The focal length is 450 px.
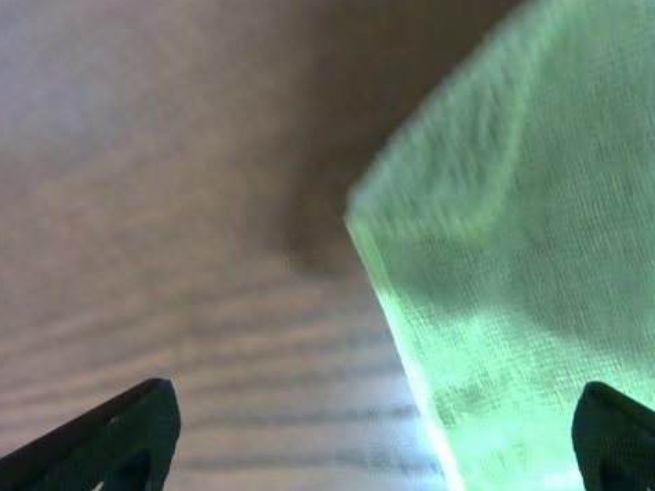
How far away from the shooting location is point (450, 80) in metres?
0.113

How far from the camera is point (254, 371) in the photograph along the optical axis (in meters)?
0.152

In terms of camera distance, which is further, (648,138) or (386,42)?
(386,42)

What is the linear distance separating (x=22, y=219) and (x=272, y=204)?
11.1 cm

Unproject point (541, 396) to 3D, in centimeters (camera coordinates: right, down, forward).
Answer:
(5.7, 4.1, 11.5)

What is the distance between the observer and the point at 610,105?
99 millimetres

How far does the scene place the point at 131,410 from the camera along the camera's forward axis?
0.083 meters

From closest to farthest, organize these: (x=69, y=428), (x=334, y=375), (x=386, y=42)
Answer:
(x=69, y=428) < (x=386, y=42) < (x=334, y=375)

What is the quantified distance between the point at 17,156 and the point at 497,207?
177mm

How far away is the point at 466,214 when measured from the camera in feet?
0.382

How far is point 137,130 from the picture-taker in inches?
6.17

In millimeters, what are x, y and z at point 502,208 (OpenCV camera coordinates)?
(46, -9, 112)

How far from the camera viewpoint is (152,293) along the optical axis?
6.48 inches

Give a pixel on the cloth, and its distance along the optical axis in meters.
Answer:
(617,244), 0.103 meters

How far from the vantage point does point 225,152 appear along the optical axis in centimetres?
14.4

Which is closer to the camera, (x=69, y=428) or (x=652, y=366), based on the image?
(x=69, y=428)

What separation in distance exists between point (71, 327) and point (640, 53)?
0.679 feet
